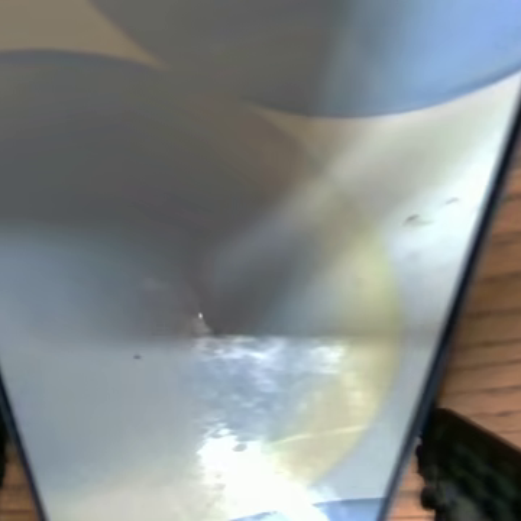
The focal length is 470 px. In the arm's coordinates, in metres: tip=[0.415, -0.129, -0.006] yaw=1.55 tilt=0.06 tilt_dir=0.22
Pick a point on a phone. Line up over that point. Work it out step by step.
Phone: at (219, 164)
Where the gripper would land: (210, 428)
Offset right in the picture ≈ 0.001 m
Offset up in the picture ≈ 0.056 m
Picture right, in the arm's axes = (cos(yaw), sin(yaw)) = (cos(1.55), sin(1.55)) = (0.021, 1.000)
Picture up, in the arm's axes = (-sin(yaw), cos(yaw)) = (-1.000, 0.021)
Move = offset right × picture right + offset up × picture up = 0.001 × (0.021, 1.000) + 0.056 × (-1.000, 0.021) = (-0.056, 0.002) m
New position = tip + move = (0.415, -0.129) + (-0.056, 0.002) = (0.359, -0.127) m
Distance to move = √((-0.056)² + 0.002²) = 0.056 m
Lined up before moving (within 0.02 m)? 0.056 ≥ 0.02, so no
